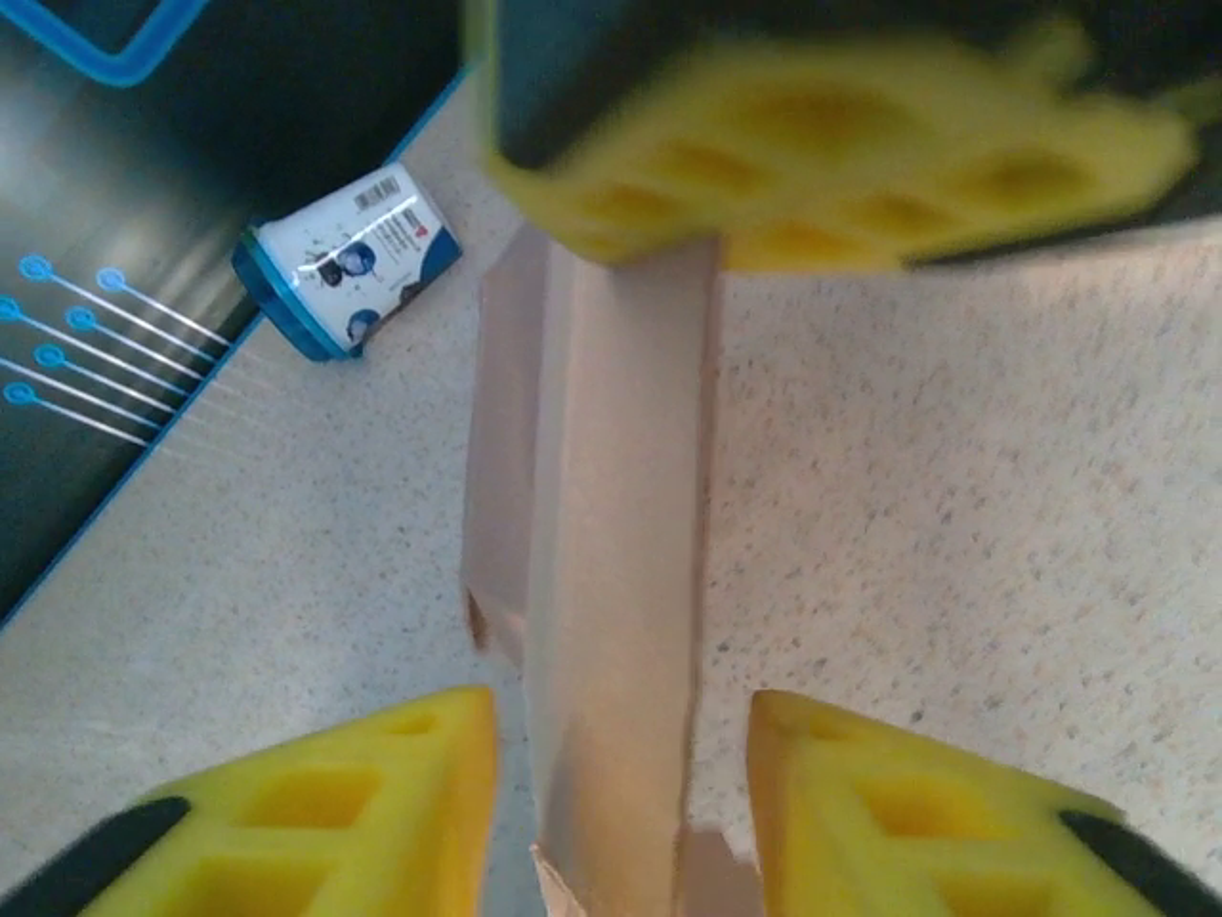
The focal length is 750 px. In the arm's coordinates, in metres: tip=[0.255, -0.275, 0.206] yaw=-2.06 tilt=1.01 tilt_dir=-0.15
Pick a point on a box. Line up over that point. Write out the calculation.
Box: at (608, 554)
Spot straight below the gripper: (621, 730)
Gap right in the picture ≈ 0.007 m
Gap up in the picture ≈ 0.016 m
Picture right, in the arm's axes = (cos(yaw), sin(yaw)) = (cos(-2.06), sin(-2.06)) = (-0.470, -0.883)
Picture up, in the arm's axes = (-sin(yaw), cos(yaw)) = (0.883, -0.470)
Move = gap right × picture right + gap up × picture up = 0.007 × (-0.470, -0.883) + 0.016 × (0.883, -0.470) = (0.011, -0.014) m
Target = tip + move = (0.255, -0.275) + (0.011, -0.014) = (0.266, -0.289) m
Distance to move = √(0.011² + (-0.014)²) = 0.018 m
Lined up already (within 0.02 m)? 0.018 < 0.02, so yes
